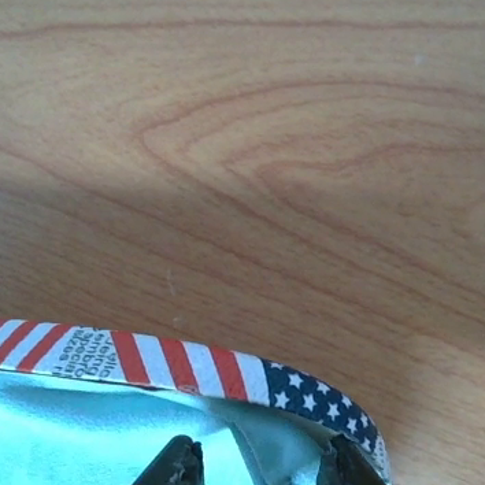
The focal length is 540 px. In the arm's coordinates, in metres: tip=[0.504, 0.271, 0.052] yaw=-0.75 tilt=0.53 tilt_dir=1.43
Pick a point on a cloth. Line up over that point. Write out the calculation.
Cloth: at (280, 474)
Spot straight below the gripper: (268, 446)
Error right in the image: about 0.000 m
Error up in the image: about -0.008 m
Image right, in the arm's axes = (cos(yaw), sin(yaw)) = (cos(-0.75), sin(-0.75)) = (0.732, -0.682)
Image up, in the arm's axes = (-sin(yaw), cos(yaw)) = (0.682, 0.732)
Move = error right * image right + error up * image up = 0.000 * (0.732, -0.682) + (-0.008) * (0.682, 0.732) = (-0.005, -0.006) m
Target = tip + move = (0.504, 0.271) + (-0.005, -0.006) = (0.499, 0.265) m
Distance to move = sqrt((-0.005)^2 + (-0.006)^2) = 0.008 m
Already lined up (within 0.02 m)? 0.008 < 0.02, so yes
